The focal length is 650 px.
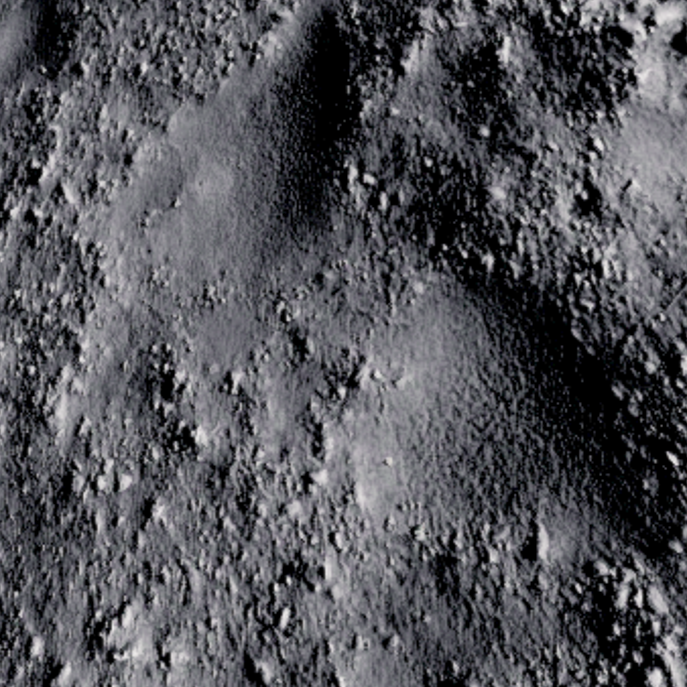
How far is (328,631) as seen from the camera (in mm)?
2434

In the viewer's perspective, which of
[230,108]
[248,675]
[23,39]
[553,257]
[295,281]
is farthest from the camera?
[23,39]

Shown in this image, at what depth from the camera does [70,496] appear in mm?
3056

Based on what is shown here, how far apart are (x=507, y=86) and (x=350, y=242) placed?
0.91 m

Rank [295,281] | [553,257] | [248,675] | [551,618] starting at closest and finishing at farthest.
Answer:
1. [551,618]
2. [553,257]
3. [248,675]
4. [295,281]

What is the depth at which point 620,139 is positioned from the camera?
2351mm

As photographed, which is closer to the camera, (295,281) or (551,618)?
(551,618)

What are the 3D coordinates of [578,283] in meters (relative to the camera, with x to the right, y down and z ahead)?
(0.80, -0.23, 2.31)

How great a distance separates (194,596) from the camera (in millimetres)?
2680

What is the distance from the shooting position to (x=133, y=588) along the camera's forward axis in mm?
2804

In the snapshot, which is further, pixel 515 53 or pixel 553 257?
pixel 515 53

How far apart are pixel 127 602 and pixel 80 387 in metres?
1.00

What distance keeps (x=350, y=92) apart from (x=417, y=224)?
2.60 ft

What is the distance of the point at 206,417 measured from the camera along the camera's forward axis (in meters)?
2.84

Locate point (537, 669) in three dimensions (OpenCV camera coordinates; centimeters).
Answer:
(55, 91, 215)

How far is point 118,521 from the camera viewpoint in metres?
2.91

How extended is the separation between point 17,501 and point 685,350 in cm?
291

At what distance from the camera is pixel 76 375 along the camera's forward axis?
3.22m

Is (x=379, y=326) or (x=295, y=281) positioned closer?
(x=379, y=326)

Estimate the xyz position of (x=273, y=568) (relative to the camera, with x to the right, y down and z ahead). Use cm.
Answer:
(-27, 79, 257)

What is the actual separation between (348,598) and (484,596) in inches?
18.3

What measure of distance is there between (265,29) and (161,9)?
911 millimetres

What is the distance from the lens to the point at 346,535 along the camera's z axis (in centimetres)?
247
